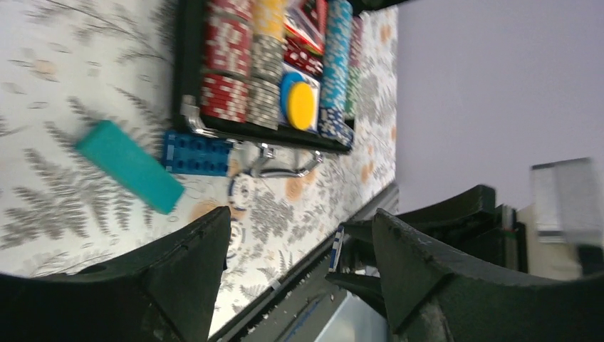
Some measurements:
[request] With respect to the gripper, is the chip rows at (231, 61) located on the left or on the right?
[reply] Left
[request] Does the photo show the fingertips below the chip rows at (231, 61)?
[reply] Yep
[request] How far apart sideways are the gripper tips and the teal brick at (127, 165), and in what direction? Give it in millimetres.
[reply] Left 113 mm
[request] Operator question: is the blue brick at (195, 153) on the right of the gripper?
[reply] Nope
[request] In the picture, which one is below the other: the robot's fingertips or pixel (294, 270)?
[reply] Pixel (294, 270)
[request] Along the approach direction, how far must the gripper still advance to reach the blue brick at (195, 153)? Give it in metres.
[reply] About 0.091 m
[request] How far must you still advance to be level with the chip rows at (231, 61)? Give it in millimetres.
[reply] About 127 mm
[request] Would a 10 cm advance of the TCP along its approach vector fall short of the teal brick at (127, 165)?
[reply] Nope
